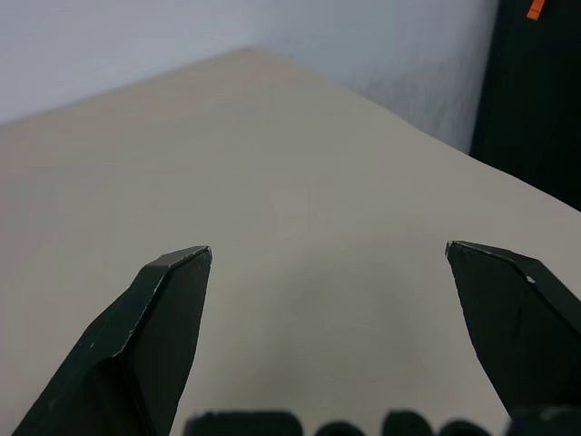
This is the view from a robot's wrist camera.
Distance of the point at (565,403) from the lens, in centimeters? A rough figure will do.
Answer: about 6 centimeters
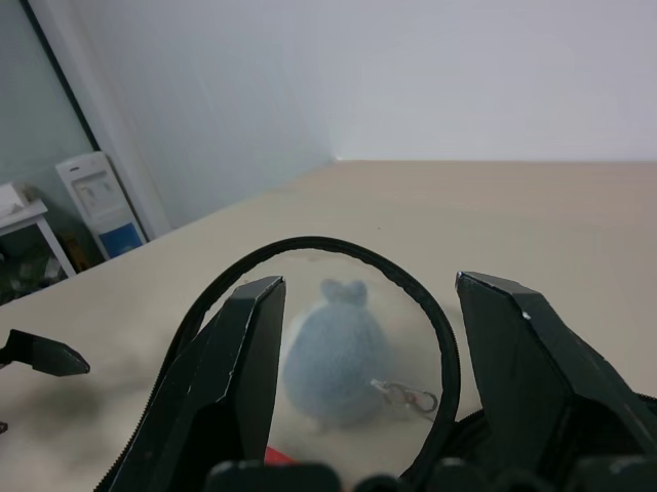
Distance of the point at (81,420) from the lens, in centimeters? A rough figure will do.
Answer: about 32 centimeters
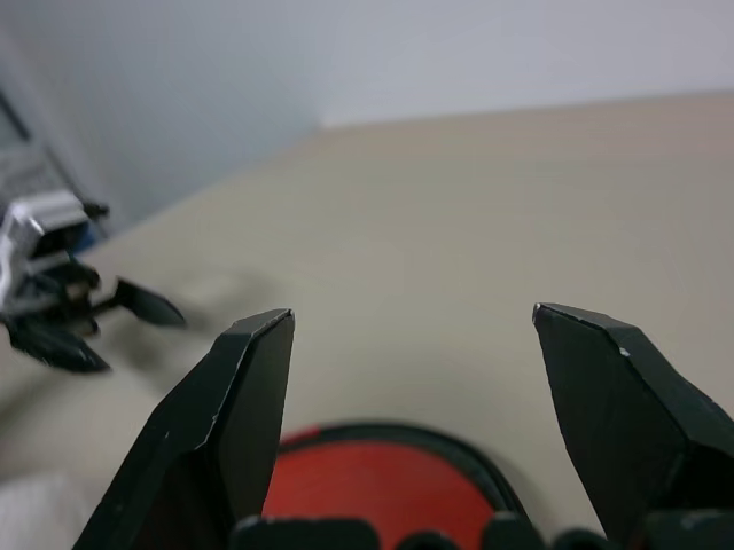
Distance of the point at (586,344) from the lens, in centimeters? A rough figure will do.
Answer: about 8 centimeters
